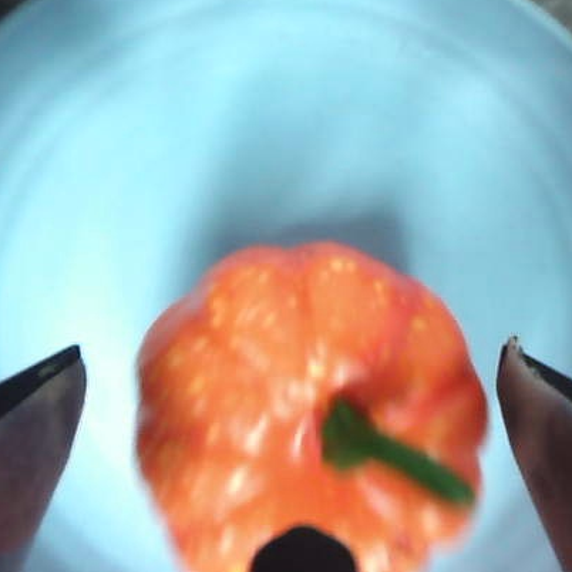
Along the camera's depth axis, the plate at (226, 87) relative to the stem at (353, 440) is farther.
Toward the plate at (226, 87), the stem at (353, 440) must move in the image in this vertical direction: up.
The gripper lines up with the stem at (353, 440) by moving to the right.
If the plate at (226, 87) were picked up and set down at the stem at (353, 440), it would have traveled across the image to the right.
